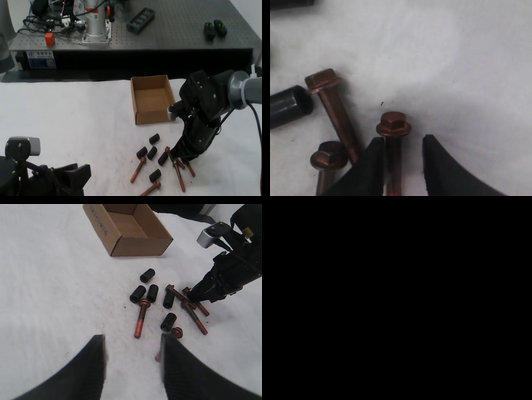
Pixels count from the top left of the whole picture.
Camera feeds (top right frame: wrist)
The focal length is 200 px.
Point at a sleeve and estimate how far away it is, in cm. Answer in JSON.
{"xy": [288, 106], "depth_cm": 10.1}
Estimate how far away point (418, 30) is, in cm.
11.5
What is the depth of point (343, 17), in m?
0.111
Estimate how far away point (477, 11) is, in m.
0.116
